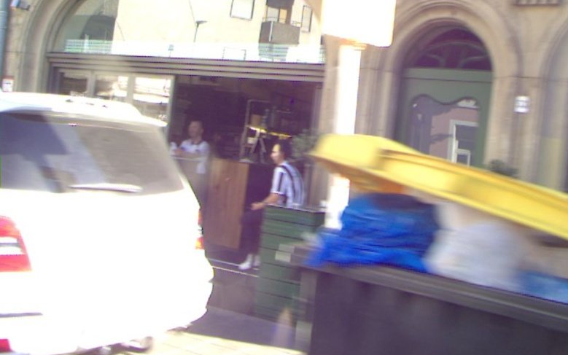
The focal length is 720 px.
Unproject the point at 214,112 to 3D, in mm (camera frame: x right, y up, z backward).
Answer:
(-1335, 1212, -13970)

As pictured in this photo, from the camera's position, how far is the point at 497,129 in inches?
260

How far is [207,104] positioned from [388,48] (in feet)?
34.6

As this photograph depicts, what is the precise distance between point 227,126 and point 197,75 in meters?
5.84

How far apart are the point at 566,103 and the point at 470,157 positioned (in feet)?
3.37

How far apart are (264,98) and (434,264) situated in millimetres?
8433

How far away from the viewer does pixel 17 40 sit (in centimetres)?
974

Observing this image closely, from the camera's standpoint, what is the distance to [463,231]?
7.17ft

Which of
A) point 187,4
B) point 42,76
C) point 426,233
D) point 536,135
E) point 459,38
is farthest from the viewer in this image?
point 187,4

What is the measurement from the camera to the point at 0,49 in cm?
976

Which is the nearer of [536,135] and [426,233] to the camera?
[426,233]

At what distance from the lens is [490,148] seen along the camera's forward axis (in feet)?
21.8

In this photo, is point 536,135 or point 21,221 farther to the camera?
point 536,135

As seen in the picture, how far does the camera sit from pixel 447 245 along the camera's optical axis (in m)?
2.25

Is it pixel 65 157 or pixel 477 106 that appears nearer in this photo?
pixel 65 157

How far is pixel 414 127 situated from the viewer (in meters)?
7.33

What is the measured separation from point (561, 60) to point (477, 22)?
0.84 m

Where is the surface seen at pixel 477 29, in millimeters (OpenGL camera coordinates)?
(1812, 1335, -6735)

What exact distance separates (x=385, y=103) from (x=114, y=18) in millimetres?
5999

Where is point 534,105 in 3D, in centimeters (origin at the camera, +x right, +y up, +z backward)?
(221, 61, -635)

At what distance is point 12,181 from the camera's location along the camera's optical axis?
344cm

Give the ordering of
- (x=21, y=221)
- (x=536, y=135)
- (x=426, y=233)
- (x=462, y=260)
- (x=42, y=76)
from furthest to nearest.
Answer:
1. (x=42, y=76)
2. (x=536, y=135)
3. (x=21, y=221)
4. (x=426, y=233)
5. (x=462, y=260)

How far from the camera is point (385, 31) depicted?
3459 mm
